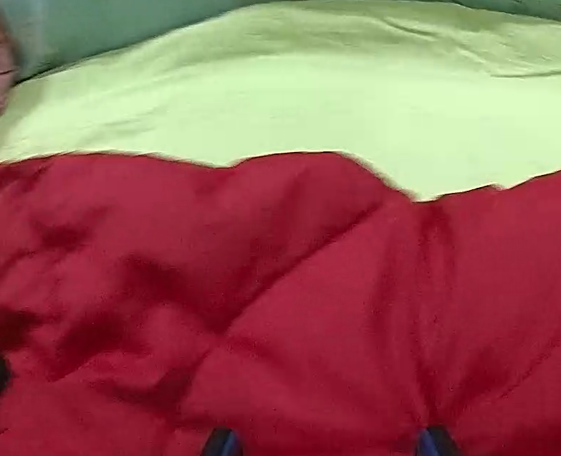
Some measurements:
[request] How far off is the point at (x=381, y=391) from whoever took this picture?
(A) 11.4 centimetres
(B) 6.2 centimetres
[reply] A
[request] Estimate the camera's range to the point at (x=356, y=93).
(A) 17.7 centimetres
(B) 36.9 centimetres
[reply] B
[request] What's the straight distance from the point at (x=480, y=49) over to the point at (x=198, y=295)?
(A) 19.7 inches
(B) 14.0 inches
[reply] B
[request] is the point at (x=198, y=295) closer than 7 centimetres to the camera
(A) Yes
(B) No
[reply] B
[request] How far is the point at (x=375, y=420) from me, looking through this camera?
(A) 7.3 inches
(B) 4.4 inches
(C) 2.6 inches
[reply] B
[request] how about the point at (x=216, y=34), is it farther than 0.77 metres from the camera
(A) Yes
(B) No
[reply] B
